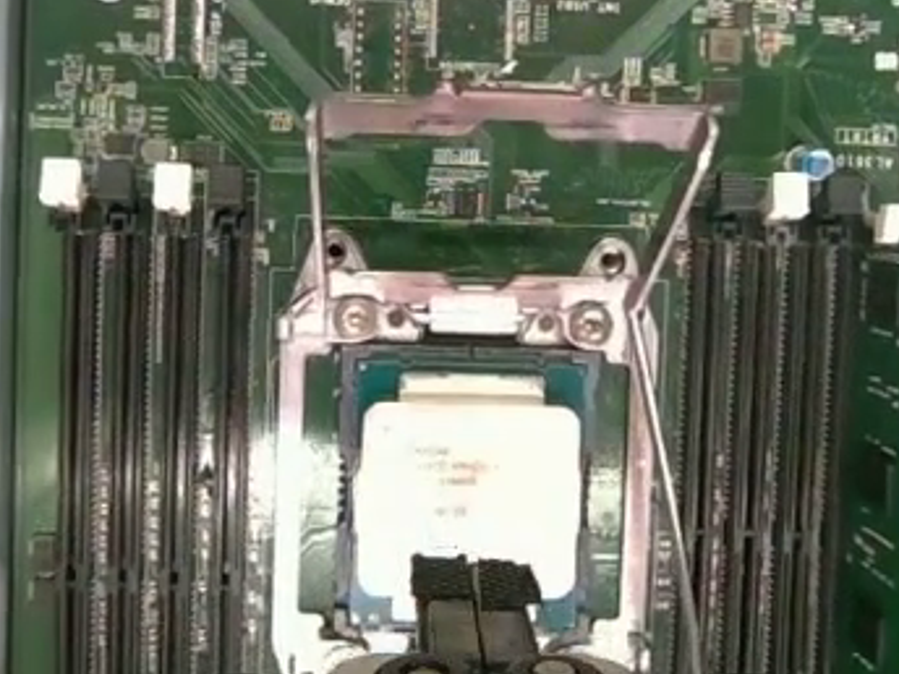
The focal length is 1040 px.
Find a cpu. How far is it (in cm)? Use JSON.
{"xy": [474, 468], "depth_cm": 20.5}
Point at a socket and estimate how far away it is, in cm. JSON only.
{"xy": [356, 570], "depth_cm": 20.5}
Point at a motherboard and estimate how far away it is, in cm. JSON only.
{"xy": [834, 37], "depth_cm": 21.3}
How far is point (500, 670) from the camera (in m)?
0.120
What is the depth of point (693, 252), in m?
0.211
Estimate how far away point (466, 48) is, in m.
0.211
